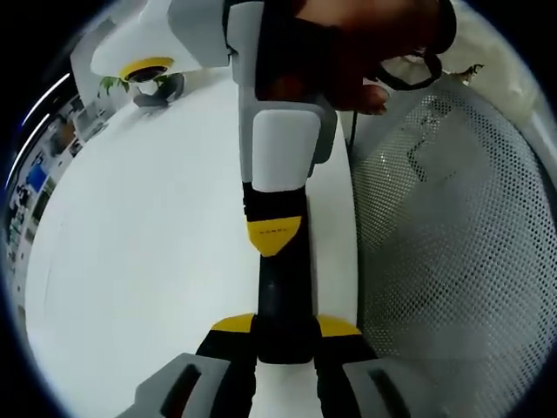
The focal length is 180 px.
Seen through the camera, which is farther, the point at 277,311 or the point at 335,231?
the point at 335,231

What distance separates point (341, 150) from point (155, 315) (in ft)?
0.898

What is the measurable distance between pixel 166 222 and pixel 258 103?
17.6 cm

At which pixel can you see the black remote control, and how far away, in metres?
(283, 292), 0.115 metres

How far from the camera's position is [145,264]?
0.141m

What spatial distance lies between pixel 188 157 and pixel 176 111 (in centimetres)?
23.3

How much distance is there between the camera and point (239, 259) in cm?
14.6

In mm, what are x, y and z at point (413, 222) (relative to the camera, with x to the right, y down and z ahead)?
(106, 0, 128)

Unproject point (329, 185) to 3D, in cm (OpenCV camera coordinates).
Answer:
(4.3, -3.7, 18.4)

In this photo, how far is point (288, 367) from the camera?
103 millimetres

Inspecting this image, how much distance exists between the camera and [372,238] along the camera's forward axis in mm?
159

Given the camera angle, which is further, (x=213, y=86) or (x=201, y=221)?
(x=213, y=86)

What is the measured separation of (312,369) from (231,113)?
0.368m

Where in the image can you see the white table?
(130, 261)

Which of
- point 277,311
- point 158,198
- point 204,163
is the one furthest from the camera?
point 204,163

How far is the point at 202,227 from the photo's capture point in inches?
6.36

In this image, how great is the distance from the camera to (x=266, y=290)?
4.69 inches

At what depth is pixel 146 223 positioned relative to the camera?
0.542 ft

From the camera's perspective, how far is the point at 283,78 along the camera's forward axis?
39 mm
